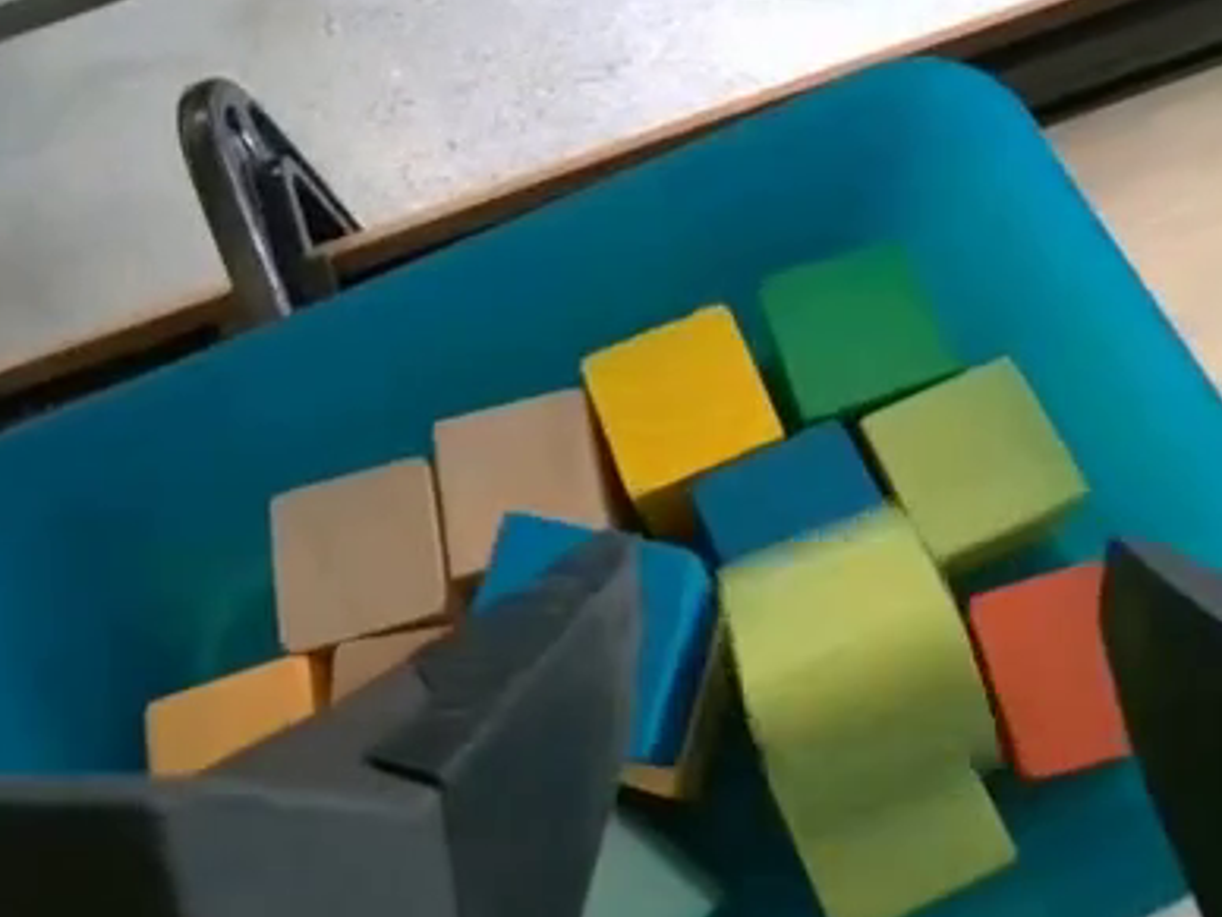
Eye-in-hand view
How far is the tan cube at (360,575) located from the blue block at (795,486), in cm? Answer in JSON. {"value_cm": 7.7}
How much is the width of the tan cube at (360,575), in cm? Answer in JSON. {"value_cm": 3.0}
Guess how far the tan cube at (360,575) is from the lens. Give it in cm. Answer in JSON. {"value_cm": 17.7}
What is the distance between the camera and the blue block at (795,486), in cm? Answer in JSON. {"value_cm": 17.6}
